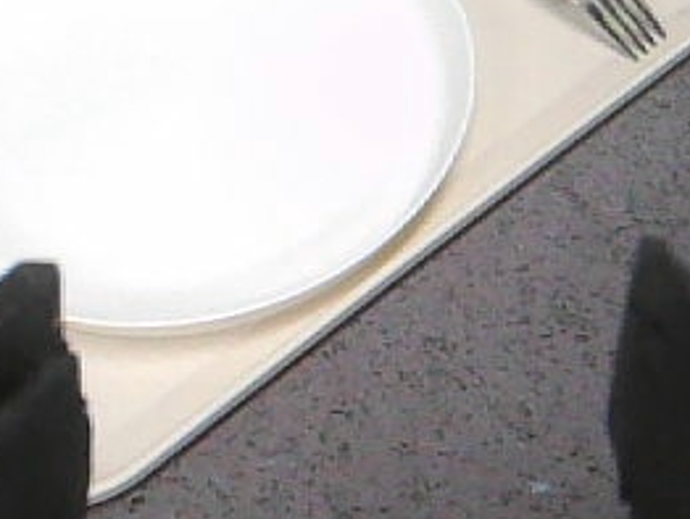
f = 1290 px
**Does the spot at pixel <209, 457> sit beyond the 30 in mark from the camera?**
no

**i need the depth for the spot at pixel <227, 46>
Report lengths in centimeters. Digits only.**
41.6

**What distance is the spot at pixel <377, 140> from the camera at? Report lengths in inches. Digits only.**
15.4

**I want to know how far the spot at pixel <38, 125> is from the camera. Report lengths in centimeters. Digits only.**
40.2

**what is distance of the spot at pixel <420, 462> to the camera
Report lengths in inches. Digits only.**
13.5

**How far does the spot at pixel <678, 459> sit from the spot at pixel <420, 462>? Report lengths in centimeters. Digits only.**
23.8

